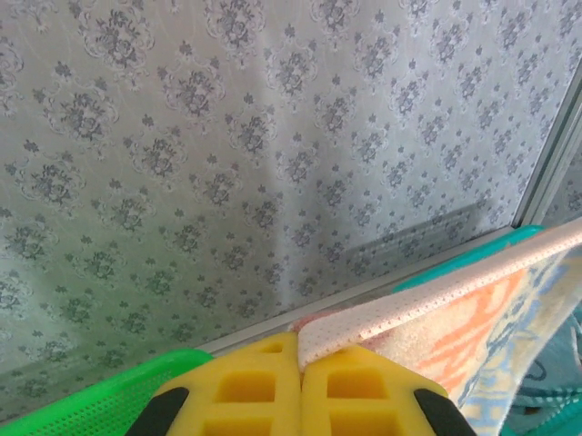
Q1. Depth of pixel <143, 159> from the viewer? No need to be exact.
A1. approx. 16 inches

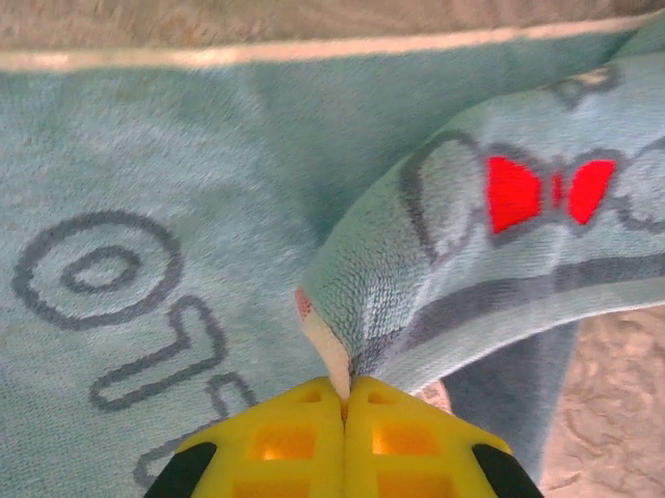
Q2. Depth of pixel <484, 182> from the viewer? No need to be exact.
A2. approx. 6 inches

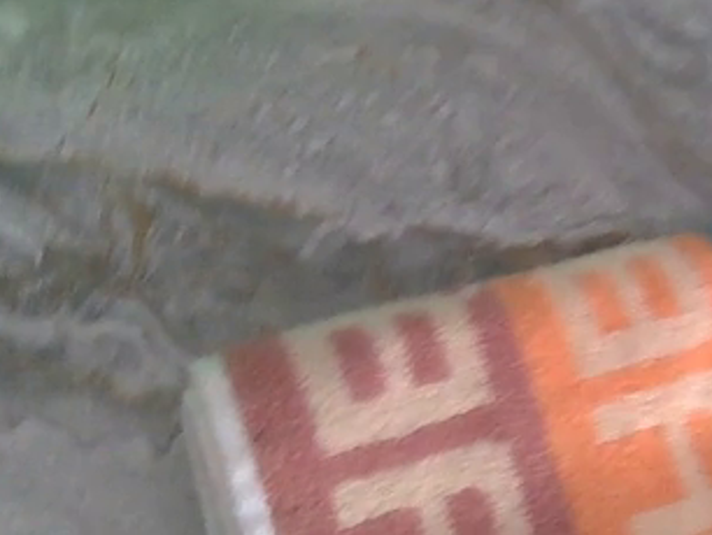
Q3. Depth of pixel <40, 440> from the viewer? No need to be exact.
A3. approx. 8 inches

